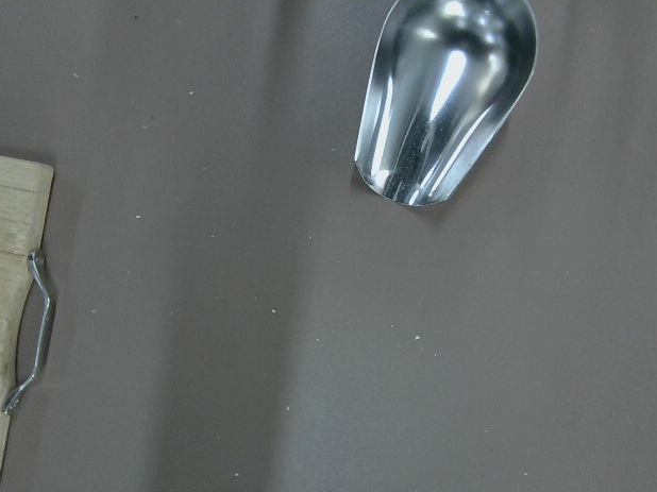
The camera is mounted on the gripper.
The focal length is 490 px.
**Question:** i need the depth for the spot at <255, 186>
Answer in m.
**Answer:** 0.342 metres.

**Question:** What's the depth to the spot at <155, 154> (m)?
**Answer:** 0.346 metres.

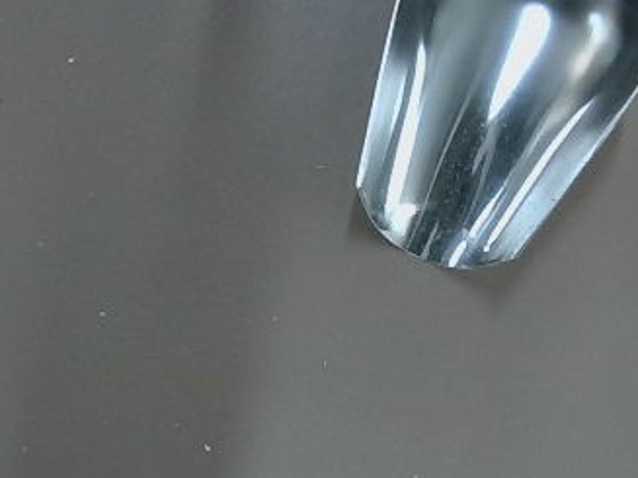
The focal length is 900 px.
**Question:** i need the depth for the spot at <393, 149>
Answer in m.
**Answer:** 0.346 metres.

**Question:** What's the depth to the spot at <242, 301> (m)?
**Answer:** 0.356 metres.

